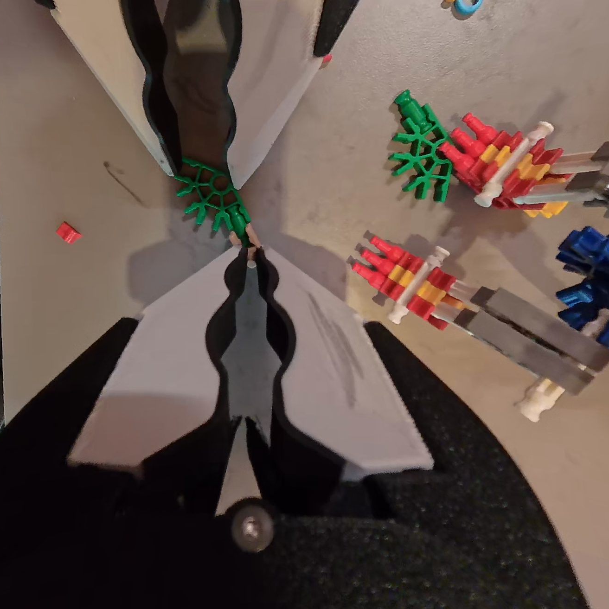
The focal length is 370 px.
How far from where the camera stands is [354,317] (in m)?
0.101

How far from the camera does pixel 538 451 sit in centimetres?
19.0

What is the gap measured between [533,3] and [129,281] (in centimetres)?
19.4

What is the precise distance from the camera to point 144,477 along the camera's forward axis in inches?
2.37

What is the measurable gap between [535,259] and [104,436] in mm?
174

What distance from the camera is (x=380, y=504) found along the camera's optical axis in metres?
0.063

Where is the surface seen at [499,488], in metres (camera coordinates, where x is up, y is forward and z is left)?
(-0.029, 0.066, -0.030)

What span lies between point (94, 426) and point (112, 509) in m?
0.017

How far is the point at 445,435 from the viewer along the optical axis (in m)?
0.074

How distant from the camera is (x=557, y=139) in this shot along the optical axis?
16.1 cm

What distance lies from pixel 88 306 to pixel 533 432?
8.25 inches

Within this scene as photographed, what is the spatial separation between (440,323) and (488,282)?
0.127 ft

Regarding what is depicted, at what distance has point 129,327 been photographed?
0.288ft

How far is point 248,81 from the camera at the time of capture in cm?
9.8

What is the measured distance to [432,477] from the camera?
2.63 inches

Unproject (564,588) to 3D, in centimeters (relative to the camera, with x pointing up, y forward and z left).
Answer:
(-3.7, 5.6, -3.3)

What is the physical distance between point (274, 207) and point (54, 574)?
0.137 meters

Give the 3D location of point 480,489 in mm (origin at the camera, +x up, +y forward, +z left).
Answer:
(-29, 66, -27)
